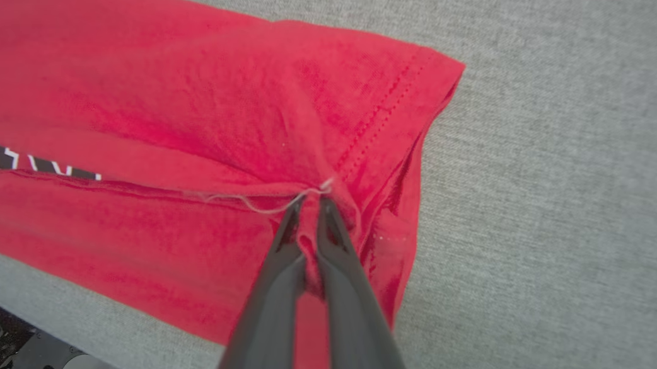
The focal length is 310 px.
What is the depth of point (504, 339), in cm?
11.7
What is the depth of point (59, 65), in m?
0.145
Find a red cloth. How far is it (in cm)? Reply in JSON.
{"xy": [200, 101], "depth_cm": 12.3}
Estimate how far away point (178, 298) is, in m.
0.141
